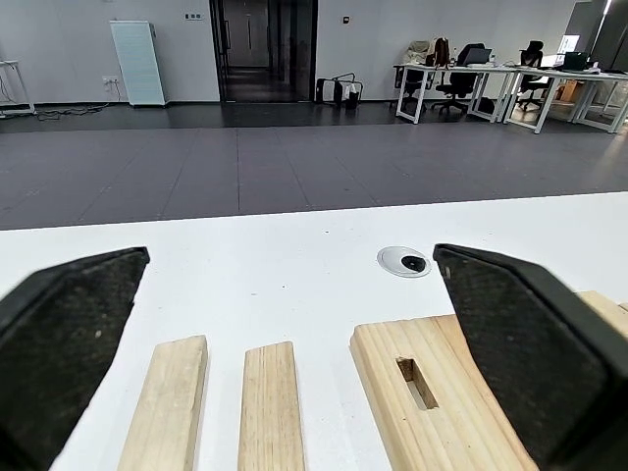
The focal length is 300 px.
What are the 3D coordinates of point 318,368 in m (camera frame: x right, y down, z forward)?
(0.005, 0.096, 0.238)

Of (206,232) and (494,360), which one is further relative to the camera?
(206,232)

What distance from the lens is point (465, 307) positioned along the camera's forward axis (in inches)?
3.24

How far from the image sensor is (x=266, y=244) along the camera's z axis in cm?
39.6

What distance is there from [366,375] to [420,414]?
0.144ft

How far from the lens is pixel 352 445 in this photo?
190 mm

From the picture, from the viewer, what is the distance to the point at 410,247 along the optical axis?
0.40 meters

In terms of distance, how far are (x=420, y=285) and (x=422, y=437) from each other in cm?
18.6

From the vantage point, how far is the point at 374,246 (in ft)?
1.32

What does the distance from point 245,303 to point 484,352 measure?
25.6 centimetres

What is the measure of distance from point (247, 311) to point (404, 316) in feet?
0.51

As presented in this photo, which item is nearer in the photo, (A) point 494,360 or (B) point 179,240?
(A) point 494,360

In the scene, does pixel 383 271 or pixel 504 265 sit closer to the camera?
pixel 504 265

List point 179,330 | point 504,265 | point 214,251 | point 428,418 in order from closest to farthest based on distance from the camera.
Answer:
point 504,265 → point 428,418 → point 179,330 → point 214,251

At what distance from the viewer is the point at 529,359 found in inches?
2.37

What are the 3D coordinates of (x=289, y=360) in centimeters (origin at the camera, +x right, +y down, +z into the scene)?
(-1.6, 8.4, 22.3)

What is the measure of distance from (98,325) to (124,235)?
1.264ft

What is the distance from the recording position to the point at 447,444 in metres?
0.17

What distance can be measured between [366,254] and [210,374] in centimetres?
23.4

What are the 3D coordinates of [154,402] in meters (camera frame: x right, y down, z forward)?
(-0.102, 0.100, 0.194)

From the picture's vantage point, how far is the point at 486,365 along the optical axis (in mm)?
74

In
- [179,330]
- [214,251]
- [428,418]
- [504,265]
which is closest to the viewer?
[504,265]

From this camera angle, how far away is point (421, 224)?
459mm
